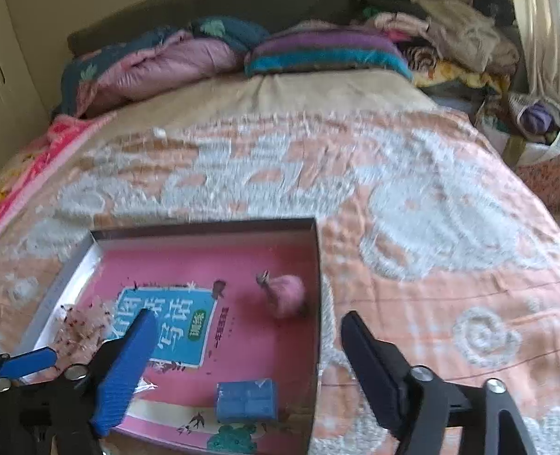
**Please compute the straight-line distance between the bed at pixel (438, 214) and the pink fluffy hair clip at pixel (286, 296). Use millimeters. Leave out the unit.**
229

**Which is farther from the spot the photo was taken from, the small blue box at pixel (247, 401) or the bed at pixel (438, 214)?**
bed

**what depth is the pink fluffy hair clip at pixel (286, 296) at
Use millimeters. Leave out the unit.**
233

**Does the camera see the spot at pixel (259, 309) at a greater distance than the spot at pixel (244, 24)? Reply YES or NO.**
NO

